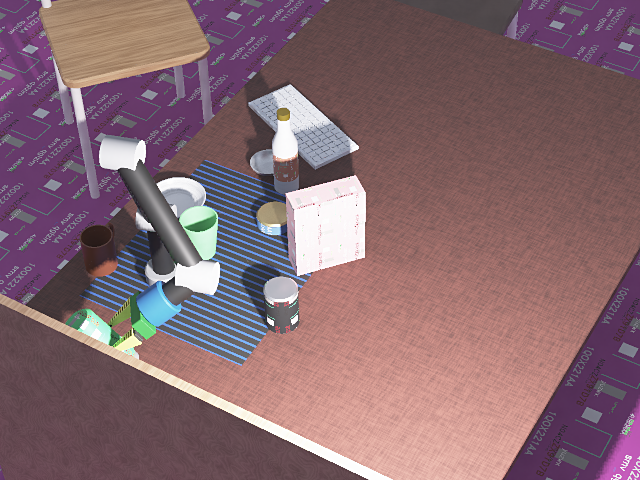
<question>Is it the spot at (157, 164) or the keyboard at pixel (306, 126) that's closer to the camera?</question>
<answer>the keyboard at pixel (306, 126)</answer>
<question>Looking at this photo, what's the depth of the cup at pixel (201, 229)? (in meters)</question>
<answer>around 3.05 m</answer>
<question>Work out how far the cup at pixel (201, 229) is from the keyboard at pixel (306, 126). (in meters)</question>
<answer>around 0.46 m</answer>
<question>From where this photo was taken, how far away is the can at pixel (272, 218)? (in meters)</question>
<answer>around 3.08 m</answer>
<question>Which is at a greater distance from the camera, the spot at (284, 230) or the spot at (146, 187)?</question>
<answer>the spot at (284, 230)</answer>
<question>Is the separation between the box at pixel (326, 225) and the camera under 2.3 m? Return a boolean.</question>
<answer>false</answer>
<question>How far away from the viewer does the spot at (467, 423) sit? (in meters)</question>
<answer>around 2.70 m</answer>
<question>Which has the lower depth value, the spot at (637, 104) or the spot at (336, 307)?</question>
<answer>the spot at (336, 307)</answer>
